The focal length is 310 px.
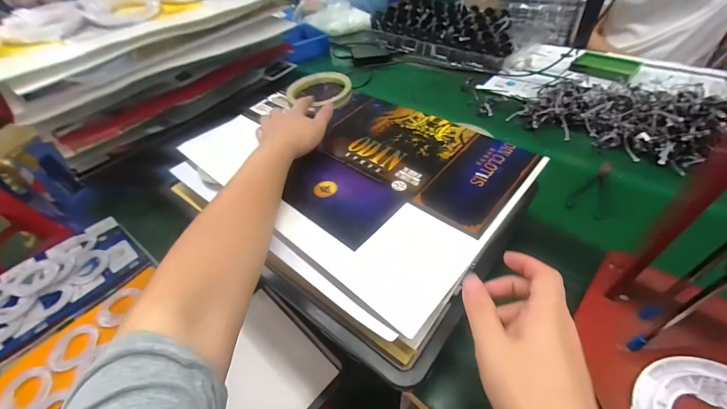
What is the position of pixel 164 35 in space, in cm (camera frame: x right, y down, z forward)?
(-39.3, -33.3, 61.8)

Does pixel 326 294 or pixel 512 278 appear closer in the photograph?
pixel 512 278

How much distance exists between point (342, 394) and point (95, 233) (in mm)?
1176

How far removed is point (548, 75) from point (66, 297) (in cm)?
169.6

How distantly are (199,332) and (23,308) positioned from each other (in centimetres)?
126.6

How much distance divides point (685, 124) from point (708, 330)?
1.442ft

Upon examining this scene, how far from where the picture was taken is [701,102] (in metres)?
0.58

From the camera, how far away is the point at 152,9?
62.6cm

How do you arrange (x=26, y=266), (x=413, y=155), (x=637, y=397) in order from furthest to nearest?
(x=26, y=266), (x=413, y=155), (x=637, y=397)

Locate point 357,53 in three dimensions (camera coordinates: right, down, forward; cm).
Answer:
(-2.0, -48.4, 100.4)

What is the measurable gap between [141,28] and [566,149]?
88.4 cm

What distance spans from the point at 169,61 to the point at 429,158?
58.1cm

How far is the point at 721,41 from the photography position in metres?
0.91

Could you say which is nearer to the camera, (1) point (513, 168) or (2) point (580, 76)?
(1) point (513, 168)

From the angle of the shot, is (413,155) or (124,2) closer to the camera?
(413,155)

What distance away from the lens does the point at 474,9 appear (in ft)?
3.48

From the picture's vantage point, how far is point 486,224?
14.07 inches

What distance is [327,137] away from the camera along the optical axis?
0.50 metres

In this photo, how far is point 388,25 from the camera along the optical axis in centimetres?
105.8

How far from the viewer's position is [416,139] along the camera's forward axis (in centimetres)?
47.9

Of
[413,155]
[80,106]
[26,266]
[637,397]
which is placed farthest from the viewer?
[26,266]

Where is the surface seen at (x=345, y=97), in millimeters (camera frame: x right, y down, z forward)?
(-33, -200, 583)

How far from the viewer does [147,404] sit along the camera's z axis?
0.18 metres
